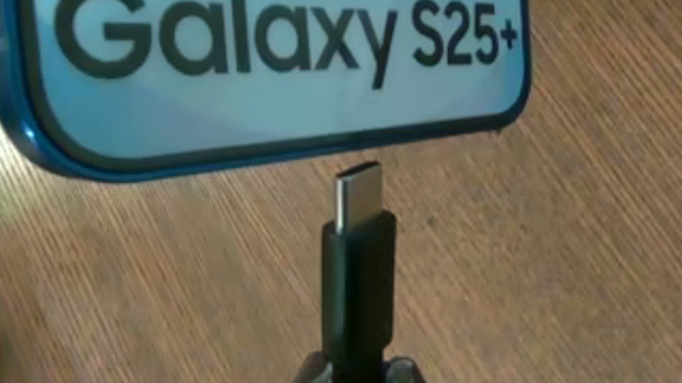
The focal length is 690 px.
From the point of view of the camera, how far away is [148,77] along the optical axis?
0.06m

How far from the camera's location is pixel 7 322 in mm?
251

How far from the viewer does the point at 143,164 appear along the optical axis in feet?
0.21

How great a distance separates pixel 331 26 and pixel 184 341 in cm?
17.5

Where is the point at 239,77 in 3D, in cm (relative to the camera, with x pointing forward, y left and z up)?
(7.0, 1.0, 1.2)

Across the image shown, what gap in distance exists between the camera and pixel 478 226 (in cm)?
20.6

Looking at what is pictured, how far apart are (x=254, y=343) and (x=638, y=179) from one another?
12.6cm

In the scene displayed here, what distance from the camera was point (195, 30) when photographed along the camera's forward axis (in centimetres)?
6.6

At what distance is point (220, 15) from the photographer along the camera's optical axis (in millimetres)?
67

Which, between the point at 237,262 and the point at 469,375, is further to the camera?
the point at 237,262

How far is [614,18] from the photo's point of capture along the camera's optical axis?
0.20 meters

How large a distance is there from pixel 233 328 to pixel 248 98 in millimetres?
167

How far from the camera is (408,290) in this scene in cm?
21.1

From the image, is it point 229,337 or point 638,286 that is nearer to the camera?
point 638,286

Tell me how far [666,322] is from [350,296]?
13.6 cm

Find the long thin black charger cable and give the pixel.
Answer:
[361,286]

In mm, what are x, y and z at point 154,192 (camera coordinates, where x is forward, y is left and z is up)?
(237, 63, 0)

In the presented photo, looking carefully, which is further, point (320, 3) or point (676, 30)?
point (676, 30)
